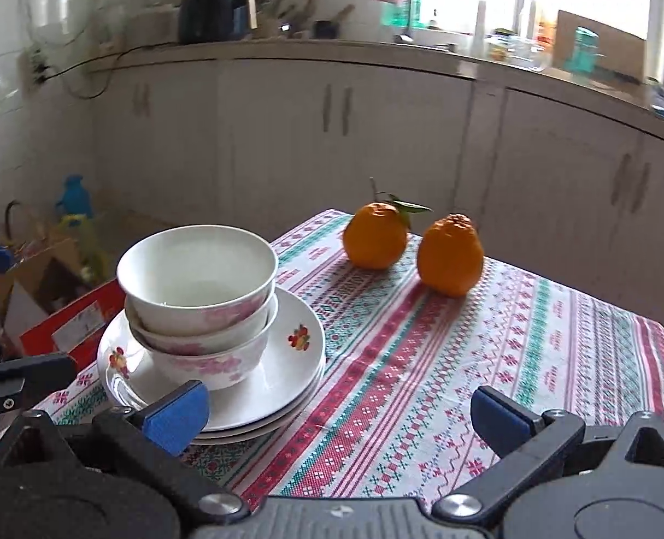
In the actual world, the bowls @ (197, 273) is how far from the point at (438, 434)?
around 22.5 centimetres
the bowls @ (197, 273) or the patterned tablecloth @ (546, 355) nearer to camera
the bowls
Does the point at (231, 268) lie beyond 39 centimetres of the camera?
no
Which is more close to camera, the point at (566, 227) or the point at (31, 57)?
the point at (566, 227)
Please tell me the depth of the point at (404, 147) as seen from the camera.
around 108.3 centimetres
